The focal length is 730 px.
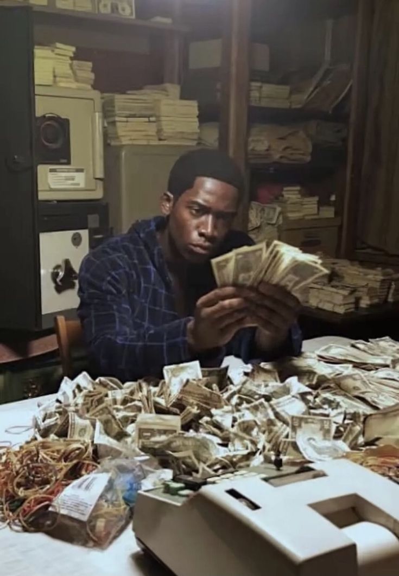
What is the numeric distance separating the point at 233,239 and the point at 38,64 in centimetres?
107

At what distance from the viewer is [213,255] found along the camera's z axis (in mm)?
1971

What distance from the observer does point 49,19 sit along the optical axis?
2.89m

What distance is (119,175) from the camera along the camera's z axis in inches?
112

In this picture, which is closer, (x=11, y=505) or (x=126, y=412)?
(x=11, y=505)

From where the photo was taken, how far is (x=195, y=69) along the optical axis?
125 inches

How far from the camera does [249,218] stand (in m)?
3.22

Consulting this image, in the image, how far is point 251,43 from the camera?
3.07m

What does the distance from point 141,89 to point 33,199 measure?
101cm

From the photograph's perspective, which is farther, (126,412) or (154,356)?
(154,356)

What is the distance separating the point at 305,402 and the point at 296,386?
6 centimetres

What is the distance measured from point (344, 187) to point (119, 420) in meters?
2.54

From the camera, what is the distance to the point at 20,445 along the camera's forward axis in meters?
1.16

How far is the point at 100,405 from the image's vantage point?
3.96 feet

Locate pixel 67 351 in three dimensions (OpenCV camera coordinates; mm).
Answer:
(-322, 156, 1777)

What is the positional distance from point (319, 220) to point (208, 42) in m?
0.96

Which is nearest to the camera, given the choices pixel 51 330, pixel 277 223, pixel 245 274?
pixel 245 274

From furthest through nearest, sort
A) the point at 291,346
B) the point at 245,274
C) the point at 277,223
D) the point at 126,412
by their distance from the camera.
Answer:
the point at 277,223 > the point at 291,346 > the point at 245,274 > the point at 126,412

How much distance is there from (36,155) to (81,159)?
0.31 metres

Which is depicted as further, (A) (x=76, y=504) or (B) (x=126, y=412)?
(B) (x=126, y=412)

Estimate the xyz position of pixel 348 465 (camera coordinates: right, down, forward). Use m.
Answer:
(0.18, 0.21, 0.87)

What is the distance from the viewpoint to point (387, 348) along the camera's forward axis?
1.80 m

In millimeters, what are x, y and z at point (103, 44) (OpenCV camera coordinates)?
(-417, -1059, 3160)
